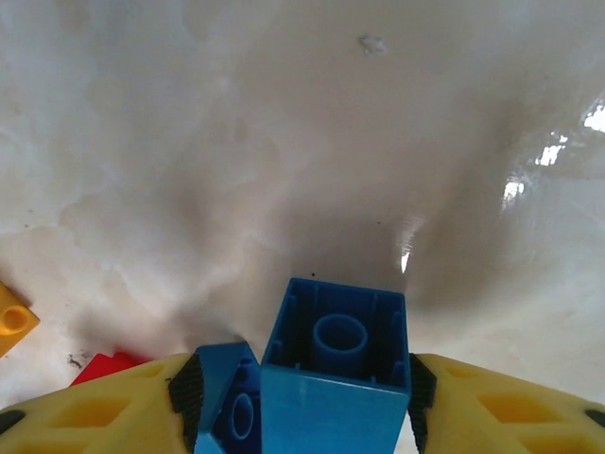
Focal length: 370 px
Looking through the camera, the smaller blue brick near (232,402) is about 108 millimeters away.
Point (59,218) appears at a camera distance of 111 millimeters.
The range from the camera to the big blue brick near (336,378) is 79 millimeters.
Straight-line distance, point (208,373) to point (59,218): 65 millimeters.
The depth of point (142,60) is 83 millimeters.
